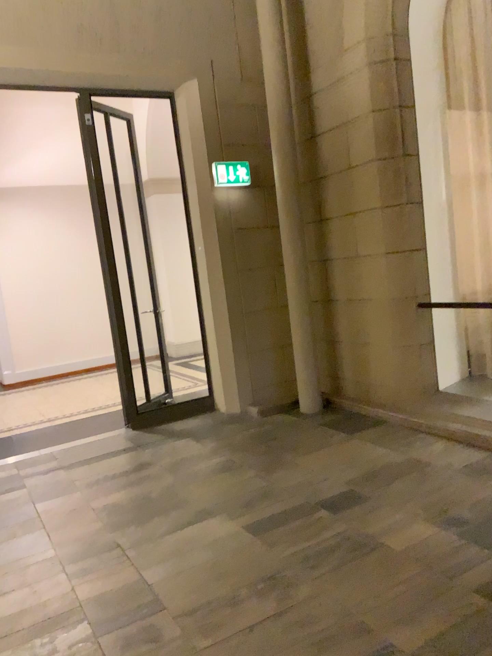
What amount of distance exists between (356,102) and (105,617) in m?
4.15

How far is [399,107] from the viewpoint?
4.51 m

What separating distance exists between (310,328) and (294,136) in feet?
5.63

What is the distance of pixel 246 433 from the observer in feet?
15.2

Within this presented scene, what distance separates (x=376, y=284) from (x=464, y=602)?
304 cm

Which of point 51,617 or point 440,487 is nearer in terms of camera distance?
point 51,617

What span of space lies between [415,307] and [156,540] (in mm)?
2878

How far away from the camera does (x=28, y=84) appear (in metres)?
4.31

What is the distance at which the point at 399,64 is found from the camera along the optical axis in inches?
175

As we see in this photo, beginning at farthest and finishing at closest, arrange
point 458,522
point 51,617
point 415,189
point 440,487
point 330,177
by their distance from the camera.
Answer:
point 330,177 → point 415,189 → point 440,487 → point 458,522 → point 51,617

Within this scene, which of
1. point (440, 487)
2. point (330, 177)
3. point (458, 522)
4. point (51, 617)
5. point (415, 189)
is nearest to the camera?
point (51, 617)

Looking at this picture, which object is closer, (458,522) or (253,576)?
(253,576)

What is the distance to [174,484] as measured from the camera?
145 inches

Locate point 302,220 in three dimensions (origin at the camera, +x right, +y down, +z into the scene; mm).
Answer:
(514, -897, 4875)

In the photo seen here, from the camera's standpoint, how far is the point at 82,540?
3041 mm

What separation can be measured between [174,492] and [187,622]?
136cm

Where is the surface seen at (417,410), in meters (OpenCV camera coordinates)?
(1.41, 0.73, 4.47)

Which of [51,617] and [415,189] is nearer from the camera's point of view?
[51,617]

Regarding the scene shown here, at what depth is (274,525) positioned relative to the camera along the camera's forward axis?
2.97 m

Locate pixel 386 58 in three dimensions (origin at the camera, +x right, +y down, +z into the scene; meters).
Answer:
(1.16, -2.14, 4.46)

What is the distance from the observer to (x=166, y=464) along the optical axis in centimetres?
407

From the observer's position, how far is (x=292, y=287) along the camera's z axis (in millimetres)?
4910

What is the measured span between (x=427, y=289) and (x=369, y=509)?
2.29 meters
